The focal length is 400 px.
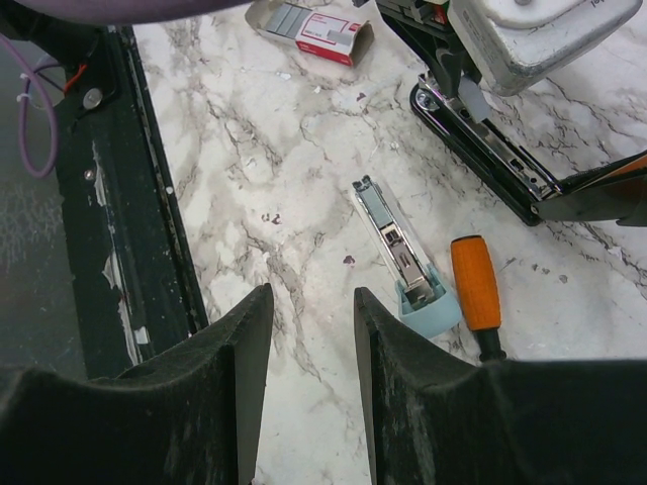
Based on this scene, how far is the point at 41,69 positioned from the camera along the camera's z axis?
0.534 metres

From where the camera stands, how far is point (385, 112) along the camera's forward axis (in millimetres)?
349

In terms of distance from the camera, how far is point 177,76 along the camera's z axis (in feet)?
1.474

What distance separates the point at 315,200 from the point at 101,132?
0.970 feet

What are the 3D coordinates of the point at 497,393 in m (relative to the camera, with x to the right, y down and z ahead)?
(0.014, 0.012, 0.033)

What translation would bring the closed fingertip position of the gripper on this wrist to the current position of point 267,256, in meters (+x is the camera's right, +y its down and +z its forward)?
(-0.047, -0.010, 0.203)

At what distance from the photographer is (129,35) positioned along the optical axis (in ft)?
1.634

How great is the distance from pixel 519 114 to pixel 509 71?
0.703 ft

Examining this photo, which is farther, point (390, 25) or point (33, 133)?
point (33, 133)

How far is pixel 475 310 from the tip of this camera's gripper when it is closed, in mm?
158

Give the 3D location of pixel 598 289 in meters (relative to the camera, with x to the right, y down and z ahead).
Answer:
(0.182, 0.030, 0.263)

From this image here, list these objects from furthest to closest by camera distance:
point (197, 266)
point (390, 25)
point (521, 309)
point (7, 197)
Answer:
point (7, 197)
point (197, 266)
point (521, 309)
point (390, 25)

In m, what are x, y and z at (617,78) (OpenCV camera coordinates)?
(0.217, -0.125, 0.292)

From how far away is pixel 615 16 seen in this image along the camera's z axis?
112 mm

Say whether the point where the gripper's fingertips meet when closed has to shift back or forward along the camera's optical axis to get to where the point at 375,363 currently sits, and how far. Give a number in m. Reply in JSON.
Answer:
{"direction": "back", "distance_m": 0.064}

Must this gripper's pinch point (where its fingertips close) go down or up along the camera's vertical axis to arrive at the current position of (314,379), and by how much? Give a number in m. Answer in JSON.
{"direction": "down", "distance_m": 0.086}

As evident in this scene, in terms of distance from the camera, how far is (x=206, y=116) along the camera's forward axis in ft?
1.373

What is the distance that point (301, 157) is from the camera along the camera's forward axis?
36.6 centimetres

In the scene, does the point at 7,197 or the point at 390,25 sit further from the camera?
the point at 7,197

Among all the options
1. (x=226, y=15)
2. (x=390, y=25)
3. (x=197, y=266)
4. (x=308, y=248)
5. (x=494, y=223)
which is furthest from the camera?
(x=226, y=15)

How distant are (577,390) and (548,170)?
304 millimetres

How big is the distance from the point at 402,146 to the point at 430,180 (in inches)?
1.57

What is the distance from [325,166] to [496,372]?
33.2 centimetres

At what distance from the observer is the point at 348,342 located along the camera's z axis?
0.310 meters

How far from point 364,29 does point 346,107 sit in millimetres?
74

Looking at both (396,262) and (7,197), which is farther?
(7,197)

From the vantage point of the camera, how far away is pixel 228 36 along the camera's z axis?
437 millimetres
